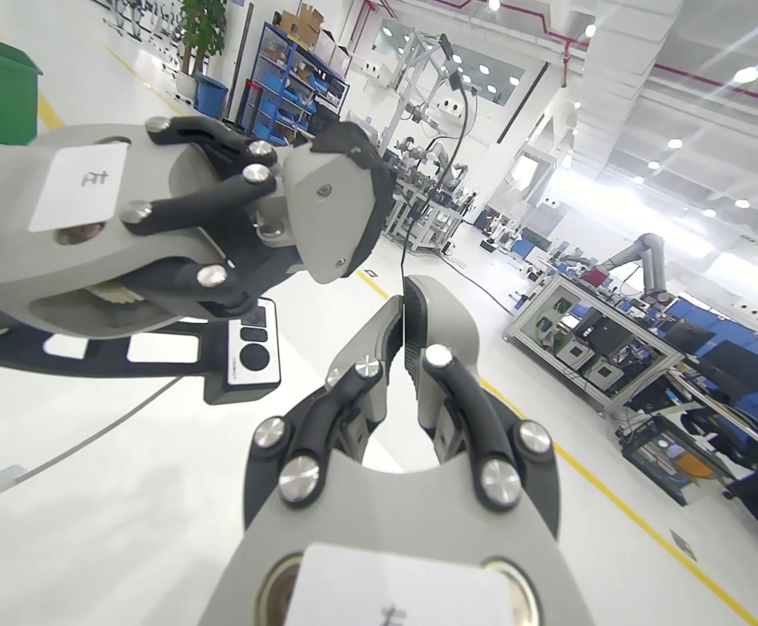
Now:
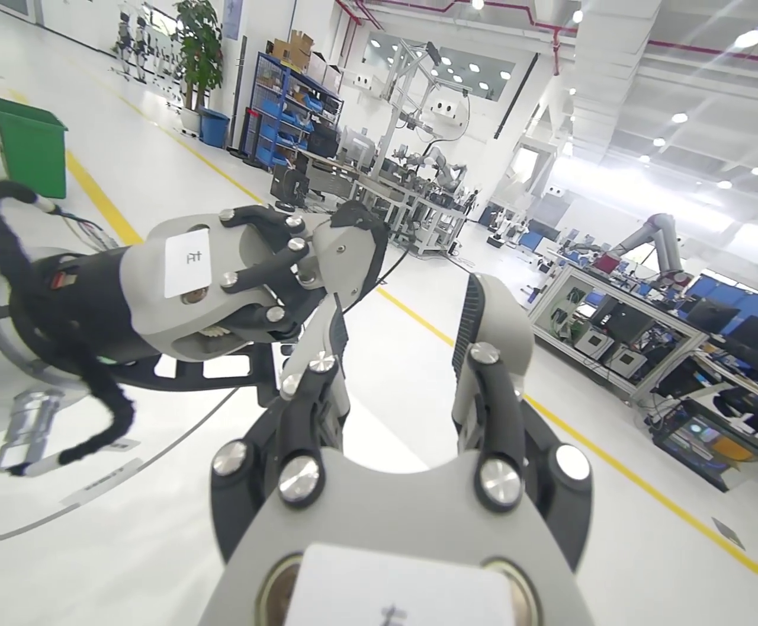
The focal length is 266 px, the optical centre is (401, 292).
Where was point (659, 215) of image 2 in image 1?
[649, 235]
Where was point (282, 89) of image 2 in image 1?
[287, 64]
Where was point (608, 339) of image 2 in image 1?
[589, 351]
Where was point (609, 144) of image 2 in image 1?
[606, 162]
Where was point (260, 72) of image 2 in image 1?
[264, 44]
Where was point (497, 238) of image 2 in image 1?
[491, 242]
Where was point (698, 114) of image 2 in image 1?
[693, 142]
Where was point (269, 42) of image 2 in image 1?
[276, 14]
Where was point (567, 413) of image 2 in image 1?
[543, 420]
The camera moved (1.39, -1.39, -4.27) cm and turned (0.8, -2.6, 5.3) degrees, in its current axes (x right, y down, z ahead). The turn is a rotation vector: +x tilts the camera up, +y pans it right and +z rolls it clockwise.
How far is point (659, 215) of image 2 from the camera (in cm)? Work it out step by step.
Match in image 1: (649, 235)
Lens distortion: small
Without the rotation = (649, 235) rotated by (-0.8, 2.6, -5.3) degrees = (665, 212)
Parallax in x = 665 - 659 = 6 px, too small to triangulate
Estimated depth ≈ 265.2 cm
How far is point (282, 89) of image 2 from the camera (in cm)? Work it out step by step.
Match in image 1: (287, 64)
Lens distortion: small
Without the rotation = (287, 64) rotated by (-0.8, 2.6, -5.3) degrees = (283, 85)
Parallax in y = 85 - 89 = -4 px, too small to triangulate
Estimated depth ≈ 443.7 cm
